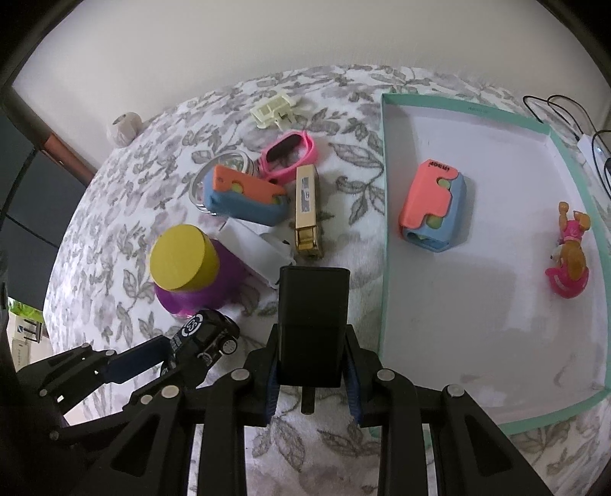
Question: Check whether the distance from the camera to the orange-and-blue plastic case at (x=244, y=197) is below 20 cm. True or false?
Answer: true

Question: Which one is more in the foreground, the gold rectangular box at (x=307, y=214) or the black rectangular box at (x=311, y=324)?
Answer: the black rectangular box

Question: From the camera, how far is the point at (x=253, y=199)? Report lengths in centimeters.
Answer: around 16.2 cm

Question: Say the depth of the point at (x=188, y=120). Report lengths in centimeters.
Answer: around 34.4 cm

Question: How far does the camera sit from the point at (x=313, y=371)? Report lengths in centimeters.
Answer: around 8.9 cm

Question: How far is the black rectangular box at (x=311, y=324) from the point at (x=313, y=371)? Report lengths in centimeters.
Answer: around 1.9 cm

